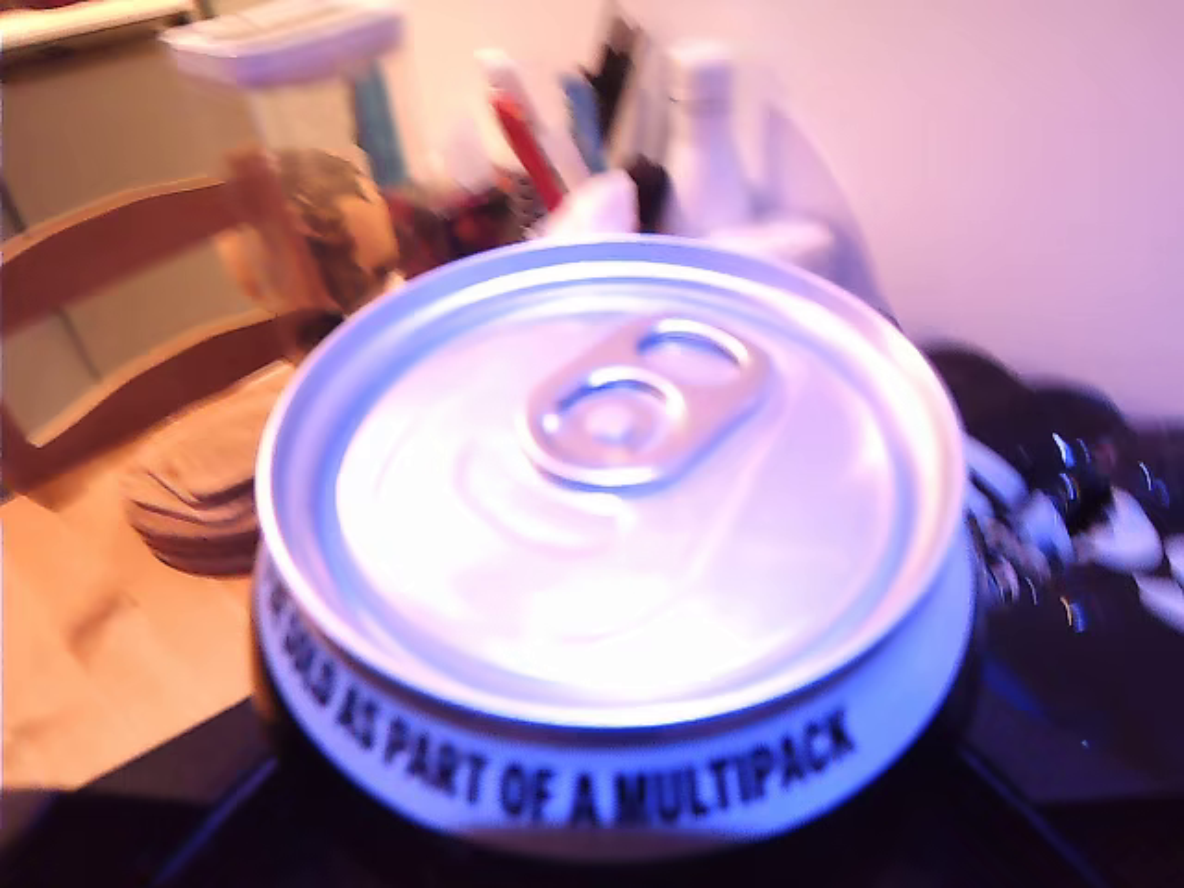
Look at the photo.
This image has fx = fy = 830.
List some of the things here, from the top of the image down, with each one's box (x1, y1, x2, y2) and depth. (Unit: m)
- clear plastic container: [163, 0, 424, 314]; 0.608 m
- white bottle: [662, 43, 753, 237]; 0.594 m
- red pen: [492, 91, 564, 211]; 0.608 m
- wooden chair: [0, 150, 333, 492]; 0.671 m

